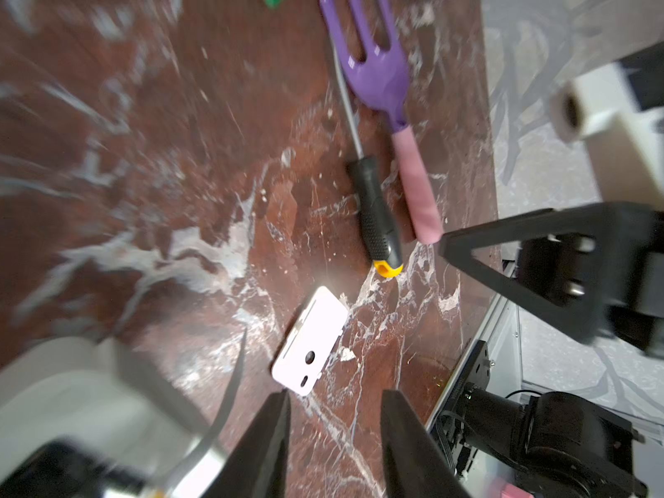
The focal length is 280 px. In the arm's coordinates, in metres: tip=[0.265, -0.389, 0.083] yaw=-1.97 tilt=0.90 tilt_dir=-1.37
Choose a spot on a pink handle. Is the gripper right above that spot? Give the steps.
Pink handle: pixel (426, 220)
Going straight down, the gripper lands at: (234, 349)
Gap right in the image: about 0.174 m
Gap up in the image: about 0.071 m
Image right, in the arm's axes = (cos(yaw), sin(yaw)) = (cos(-1.97), sin(-1.97)) = (-0.389, -0.921)
Image up, in the arm's axes = (-sin(yaw), cos(yaw)) = (0.921, -0.389)
Move = gap right * image right + gap up * image up = 0.174 * (-0.389, -0.921) + 0.071 * (0.921, -0.389) = (-0.002, -0.188) m
New position = tip + move = (0.265, -0.389) + (-0.002, -0.188) = (0.263, -0.577) m
Length of the move = sqrt((-0.002)^2 + (-0.188)^2) = 0.188 m
Lined up (within 0.02 m)? 0.188 >= 0.02, so no
